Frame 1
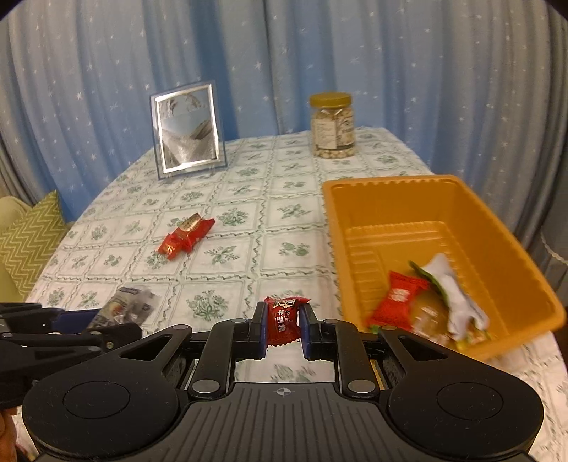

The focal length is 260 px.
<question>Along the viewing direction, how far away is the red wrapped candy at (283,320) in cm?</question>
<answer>12.9</answer>
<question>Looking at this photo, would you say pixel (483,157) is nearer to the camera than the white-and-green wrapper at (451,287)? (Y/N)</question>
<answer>N.</answer>
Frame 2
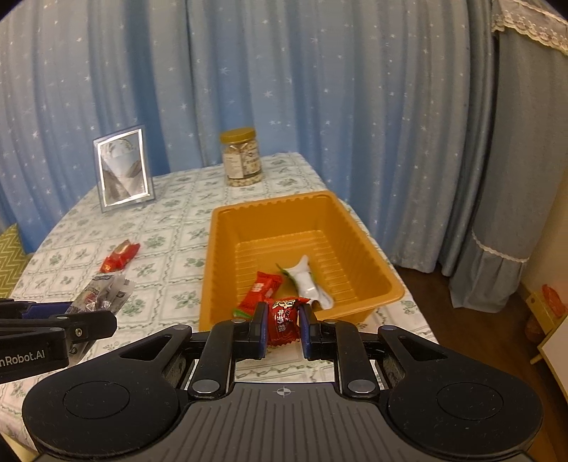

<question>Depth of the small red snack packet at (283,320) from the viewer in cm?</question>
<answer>12.9</answer>
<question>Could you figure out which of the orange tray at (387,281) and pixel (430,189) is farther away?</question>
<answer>pixel (430,189)</answer>
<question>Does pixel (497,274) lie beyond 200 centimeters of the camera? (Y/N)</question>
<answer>N.</answer>
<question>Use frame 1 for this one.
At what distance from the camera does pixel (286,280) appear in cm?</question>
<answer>30.7</answer>
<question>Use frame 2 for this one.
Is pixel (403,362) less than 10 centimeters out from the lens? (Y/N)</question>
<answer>Y.</answer>
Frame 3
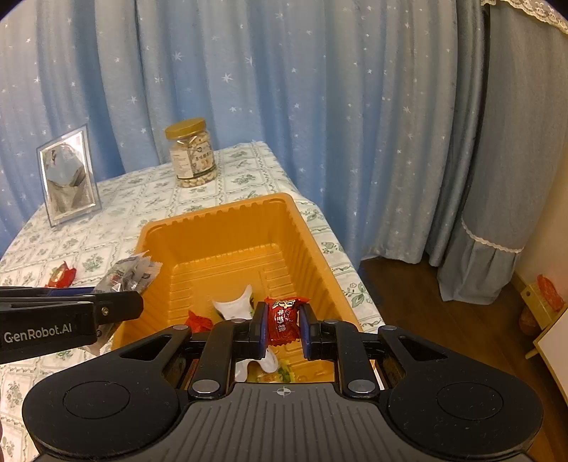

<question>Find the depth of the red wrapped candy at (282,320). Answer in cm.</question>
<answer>12.9</answer>
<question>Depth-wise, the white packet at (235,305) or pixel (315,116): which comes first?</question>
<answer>white packet at (235,305)</answer>
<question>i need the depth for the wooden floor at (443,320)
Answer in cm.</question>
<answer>105.9</answer>
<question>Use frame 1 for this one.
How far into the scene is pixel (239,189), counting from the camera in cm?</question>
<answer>49.0</answer>
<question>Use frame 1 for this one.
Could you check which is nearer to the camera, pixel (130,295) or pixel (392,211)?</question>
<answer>pixel (130,295)</answer>
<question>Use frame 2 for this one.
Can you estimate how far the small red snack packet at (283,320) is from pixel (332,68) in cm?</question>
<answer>96.6</answer>
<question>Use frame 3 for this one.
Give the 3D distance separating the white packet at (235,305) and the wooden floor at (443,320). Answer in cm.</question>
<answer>116.1</answer>
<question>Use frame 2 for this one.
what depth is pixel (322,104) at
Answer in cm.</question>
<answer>87.5</answer>
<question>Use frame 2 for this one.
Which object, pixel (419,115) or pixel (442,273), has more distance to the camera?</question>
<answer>pixel (442,273)</answer>
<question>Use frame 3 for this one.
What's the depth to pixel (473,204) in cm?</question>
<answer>90.7</answer>
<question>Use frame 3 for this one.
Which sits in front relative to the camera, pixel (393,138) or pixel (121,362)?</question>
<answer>pixel (121,362)</answer>
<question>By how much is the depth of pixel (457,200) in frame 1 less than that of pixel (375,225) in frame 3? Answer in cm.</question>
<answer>93.4</answer>
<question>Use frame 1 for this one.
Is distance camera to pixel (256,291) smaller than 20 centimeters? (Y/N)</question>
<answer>N.</answer>
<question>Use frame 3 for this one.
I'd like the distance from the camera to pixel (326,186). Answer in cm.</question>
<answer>102.1</answer>
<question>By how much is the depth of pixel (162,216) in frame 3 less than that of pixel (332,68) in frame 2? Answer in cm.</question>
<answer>32.8</answer>
